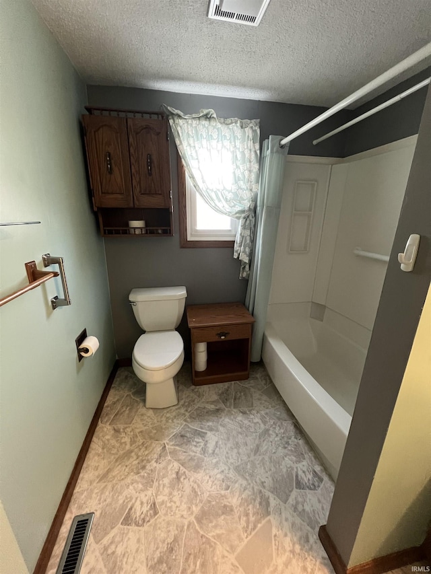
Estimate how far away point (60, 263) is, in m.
1.110
